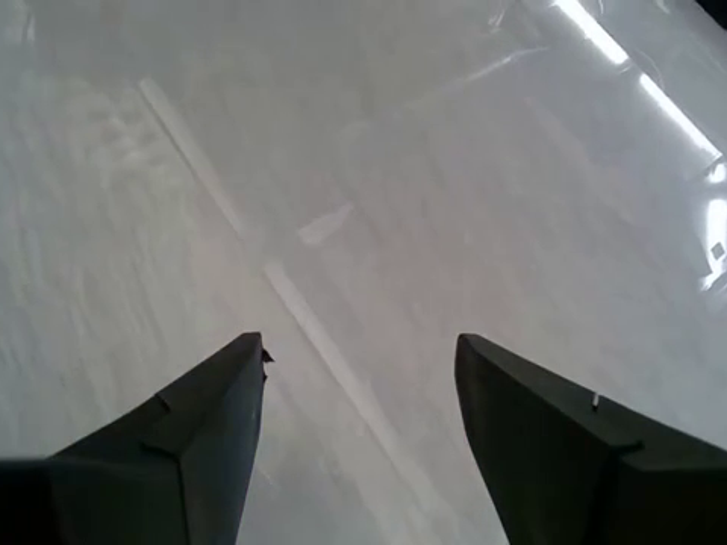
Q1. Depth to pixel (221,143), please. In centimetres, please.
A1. about 22.3 cm

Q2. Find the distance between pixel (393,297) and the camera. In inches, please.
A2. about 8.6 in

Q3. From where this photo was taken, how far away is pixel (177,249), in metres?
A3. about 0.199 m

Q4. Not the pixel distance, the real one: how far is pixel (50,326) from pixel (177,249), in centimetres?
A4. about 5.6 cm

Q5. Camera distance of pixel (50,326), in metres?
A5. about 0.174 m

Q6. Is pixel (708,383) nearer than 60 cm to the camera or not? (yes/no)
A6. yes

